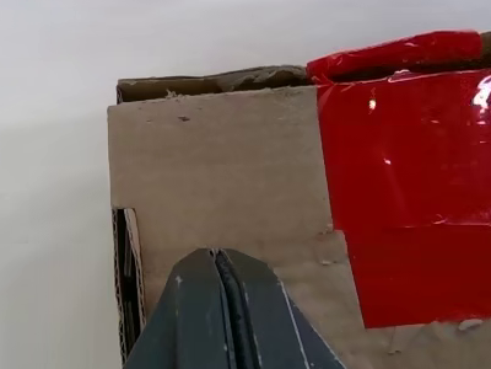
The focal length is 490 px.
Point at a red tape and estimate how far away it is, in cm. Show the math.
Pixel: (440, 212)
Opposite edges: (391, 44), (474, 316)
Size in the image = √((474 - 391)² + (316 - 44)²) = 284 px
True size ≈ 6.7 cm
Depth = focal length · true size / size in the image = 490 · 6.7 / 284 = 11.6 cm
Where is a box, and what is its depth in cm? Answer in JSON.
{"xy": [252, 161], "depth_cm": 11.3}
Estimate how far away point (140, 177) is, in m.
0.111
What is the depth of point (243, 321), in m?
0.069
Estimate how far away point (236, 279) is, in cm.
7.9
